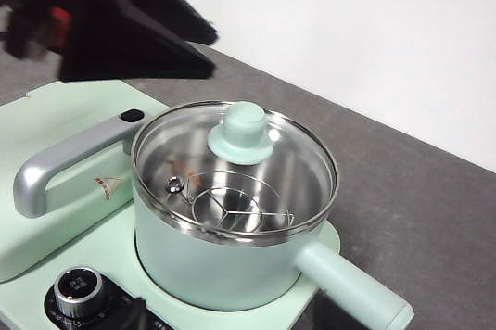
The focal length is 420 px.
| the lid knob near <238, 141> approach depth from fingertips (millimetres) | 184 |
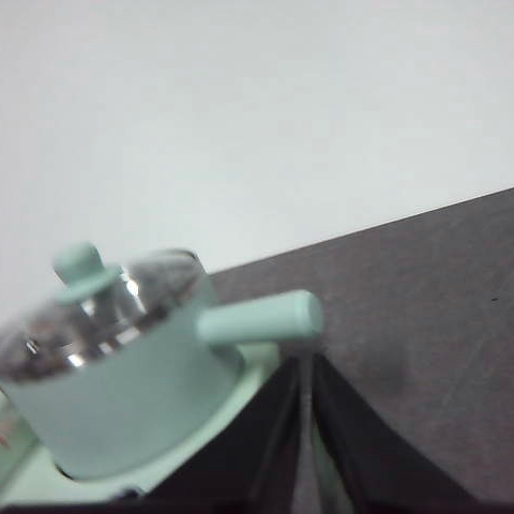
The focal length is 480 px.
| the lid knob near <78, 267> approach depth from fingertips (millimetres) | 207 |
